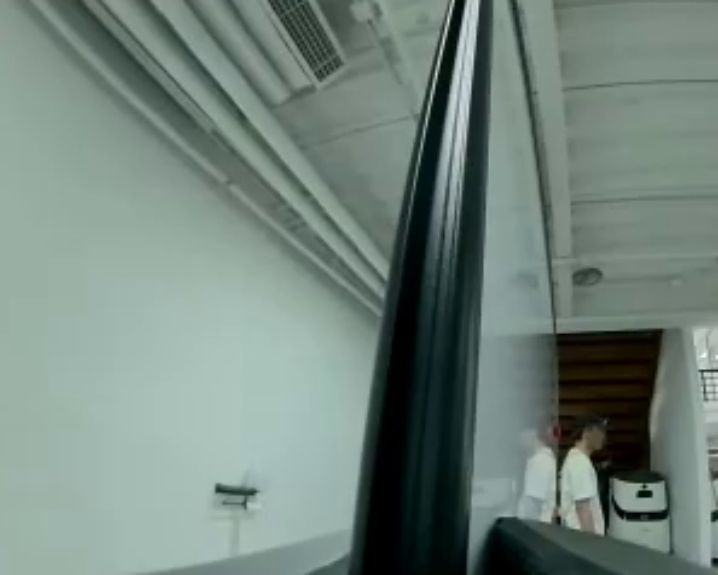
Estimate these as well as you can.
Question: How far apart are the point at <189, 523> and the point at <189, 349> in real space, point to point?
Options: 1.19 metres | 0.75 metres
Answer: 0.75 metres

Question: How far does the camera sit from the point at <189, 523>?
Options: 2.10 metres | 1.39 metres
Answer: 1.39 metres

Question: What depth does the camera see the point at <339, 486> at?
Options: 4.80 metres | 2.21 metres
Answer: 2.21 metres

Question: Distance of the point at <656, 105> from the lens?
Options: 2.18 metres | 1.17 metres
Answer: 1.17 metres

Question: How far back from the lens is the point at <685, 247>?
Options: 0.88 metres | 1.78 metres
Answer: 1.78 metres

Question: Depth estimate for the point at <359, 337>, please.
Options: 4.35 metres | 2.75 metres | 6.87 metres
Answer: 2.75 metres

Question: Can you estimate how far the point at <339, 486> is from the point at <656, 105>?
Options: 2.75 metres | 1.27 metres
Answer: 2.75 metres

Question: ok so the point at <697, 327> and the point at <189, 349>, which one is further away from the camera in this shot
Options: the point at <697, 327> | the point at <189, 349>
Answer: the point at <697, 327>

